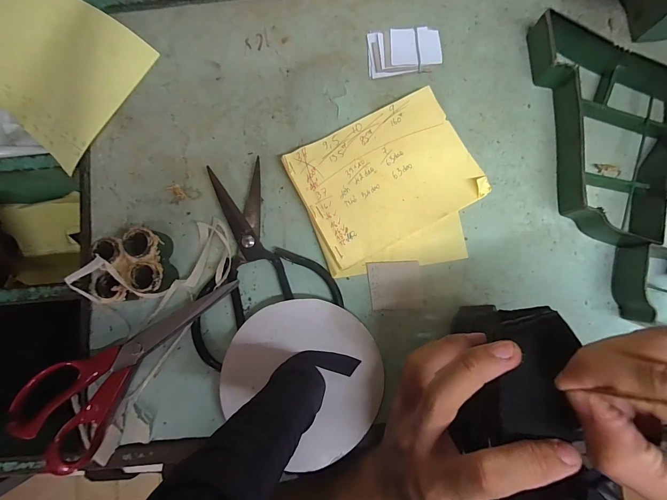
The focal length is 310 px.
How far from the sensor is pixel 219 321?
28.3 centimetres

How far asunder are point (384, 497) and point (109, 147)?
379 millimetres

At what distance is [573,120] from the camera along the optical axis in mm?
271

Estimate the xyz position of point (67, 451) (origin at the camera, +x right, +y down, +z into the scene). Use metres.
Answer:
(-0.226, 0.171, 0.266)

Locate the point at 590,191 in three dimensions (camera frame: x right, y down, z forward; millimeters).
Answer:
(238, -54, 290)

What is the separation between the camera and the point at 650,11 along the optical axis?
27.6 centimetres

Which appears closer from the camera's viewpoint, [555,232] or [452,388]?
[452,388]

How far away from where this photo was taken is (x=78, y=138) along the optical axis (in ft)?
0.964

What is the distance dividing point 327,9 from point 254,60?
0.290 ft

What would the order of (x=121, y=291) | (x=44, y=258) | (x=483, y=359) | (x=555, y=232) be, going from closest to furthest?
(x=483, y=359)
(x=121, y=291)
(x=555, y=232)
(x=44, y=258)

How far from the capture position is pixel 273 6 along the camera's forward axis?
0.312 meters

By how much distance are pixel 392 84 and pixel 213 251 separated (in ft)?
0.757

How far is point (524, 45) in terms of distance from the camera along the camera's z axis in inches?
11.89

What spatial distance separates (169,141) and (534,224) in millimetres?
346

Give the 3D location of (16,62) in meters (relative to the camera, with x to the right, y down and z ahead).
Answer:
(-0.329, -0.195, 0.326)

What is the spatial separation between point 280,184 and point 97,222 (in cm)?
17.7

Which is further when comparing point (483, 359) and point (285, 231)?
point (285, 231)

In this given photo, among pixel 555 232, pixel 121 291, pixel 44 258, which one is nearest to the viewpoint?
pixel 121 291

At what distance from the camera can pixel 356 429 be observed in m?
0.267

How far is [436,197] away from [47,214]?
0.572 metres

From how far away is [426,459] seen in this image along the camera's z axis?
18.1 centimetres

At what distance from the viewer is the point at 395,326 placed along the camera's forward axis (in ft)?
0.909

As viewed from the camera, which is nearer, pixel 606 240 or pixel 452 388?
pixel 452 388
